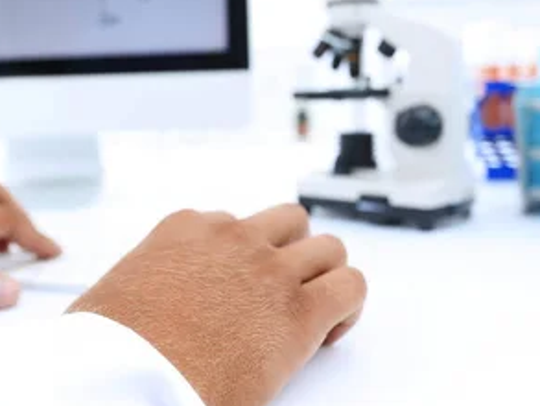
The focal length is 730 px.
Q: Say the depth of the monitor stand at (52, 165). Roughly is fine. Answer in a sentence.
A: The camera depth at the monitor stand at (52, 165) is 1.05 m.
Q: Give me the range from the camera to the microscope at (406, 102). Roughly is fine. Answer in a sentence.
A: Looking through the camera, the microscope at (406, 102) is about 0.76 m away.
